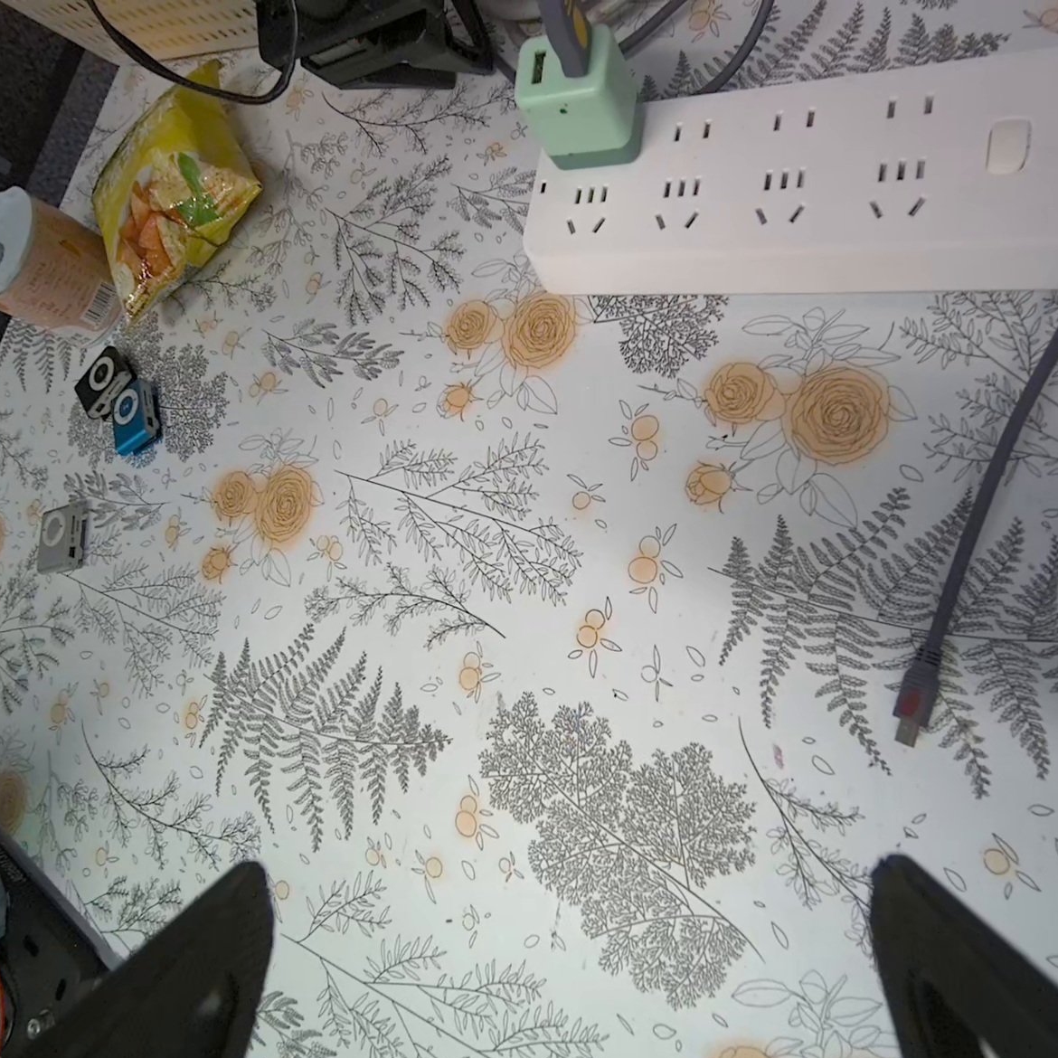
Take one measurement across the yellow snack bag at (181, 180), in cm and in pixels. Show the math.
Actual size ≈ 10.9 cm
Edge pixels: (108, 257), (230, 130)
Size in pixels = √((230 - 108)² + (257 - 130)²) = 176 px
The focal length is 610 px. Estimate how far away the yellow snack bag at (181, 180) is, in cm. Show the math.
Distance = focal length · actual size / size in pixels = 610 · 10.9 / 176 = 37.8 cm
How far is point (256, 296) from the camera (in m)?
0.389
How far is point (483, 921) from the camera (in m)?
0.264
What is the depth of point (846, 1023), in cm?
21.2
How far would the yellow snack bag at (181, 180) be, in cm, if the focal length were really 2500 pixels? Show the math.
Distance = focal length · actual size / size in pixels = 2500 · 10.9 / 176 = 154.8 cm
